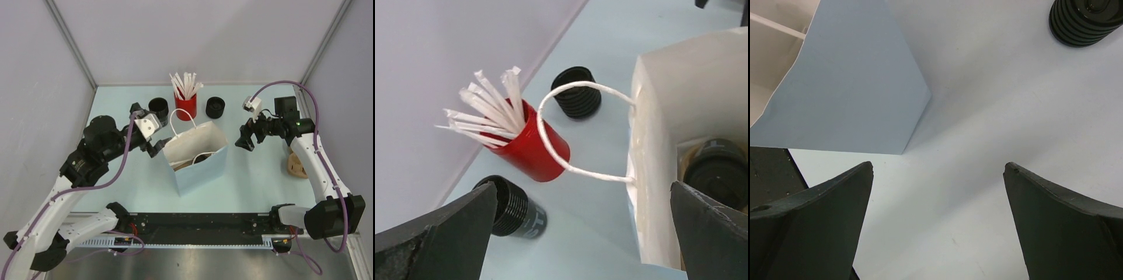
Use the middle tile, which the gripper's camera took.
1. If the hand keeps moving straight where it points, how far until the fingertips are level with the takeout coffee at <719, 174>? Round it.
0.14 meters forward.
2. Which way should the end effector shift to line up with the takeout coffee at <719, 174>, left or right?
Looks like right.
